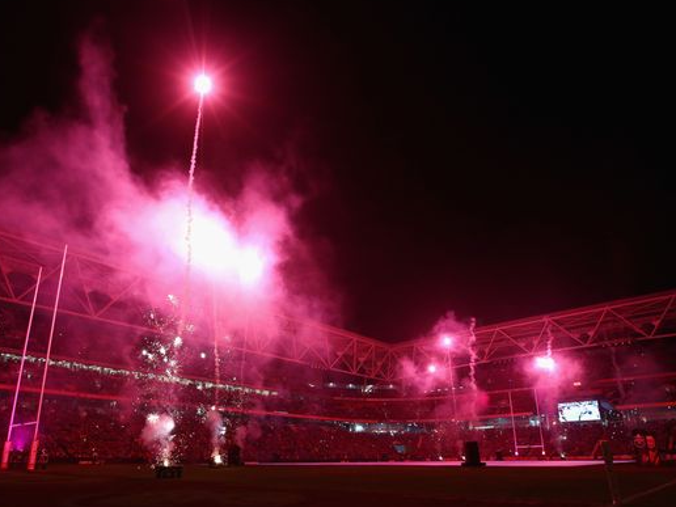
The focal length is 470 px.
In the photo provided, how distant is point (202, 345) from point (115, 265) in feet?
40.0

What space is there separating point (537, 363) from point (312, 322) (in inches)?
876

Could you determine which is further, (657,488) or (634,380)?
(634,380)

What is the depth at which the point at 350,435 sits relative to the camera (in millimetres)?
43424

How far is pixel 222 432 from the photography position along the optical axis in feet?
114

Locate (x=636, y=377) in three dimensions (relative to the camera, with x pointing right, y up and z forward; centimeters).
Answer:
(2439, -1030, 3911)

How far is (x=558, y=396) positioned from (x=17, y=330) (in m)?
41.6

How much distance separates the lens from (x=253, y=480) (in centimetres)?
1375

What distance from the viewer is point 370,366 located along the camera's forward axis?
4309 centimetres

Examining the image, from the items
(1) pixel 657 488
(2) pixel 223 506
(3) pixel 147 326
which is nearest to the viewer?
(2) pixel 223 506

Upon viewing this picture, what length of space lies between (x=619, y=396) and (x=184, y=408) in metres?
34.8

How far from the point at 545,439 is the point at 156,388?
104 ft

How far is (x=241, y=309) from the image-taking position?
29319mm

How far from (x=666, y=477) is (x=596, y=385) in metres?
29.2

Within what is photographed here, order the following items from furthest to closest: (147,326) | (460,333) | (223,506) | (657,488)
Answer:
(460,333) > (147,326) > (657,488) > (223,506)

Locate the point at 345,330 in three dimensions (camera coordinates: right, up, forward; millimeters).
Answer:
(491, -6179, 36828)

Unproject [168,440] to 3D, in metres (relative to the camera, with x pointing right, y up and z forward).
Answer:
(-11.47, -12.65, 30.63)

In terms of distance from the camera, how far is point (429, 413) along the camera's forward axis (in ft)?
154

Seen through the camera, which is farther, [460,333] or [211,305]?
[460,333]

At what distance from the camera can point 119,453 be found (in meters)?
27.3

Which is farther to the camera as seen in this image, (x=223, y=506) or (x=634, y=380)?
(x=634, y=380)

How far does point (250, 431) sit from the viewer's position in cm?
3686

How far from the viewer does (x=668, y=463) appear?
23.9m
